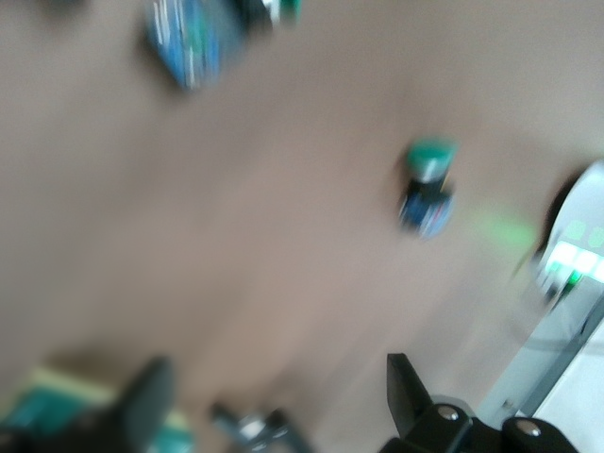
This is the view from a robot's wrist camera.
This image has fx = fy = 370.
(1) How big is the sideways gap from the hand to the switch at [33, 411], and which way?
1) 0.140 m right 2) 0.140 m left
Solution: 2)
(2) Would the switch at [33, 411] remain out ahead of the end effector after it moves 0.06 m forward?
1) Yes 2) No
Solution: 2)
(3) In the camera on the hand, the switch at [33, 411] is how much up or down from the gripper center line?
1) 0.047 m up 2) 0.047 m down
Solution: 2)
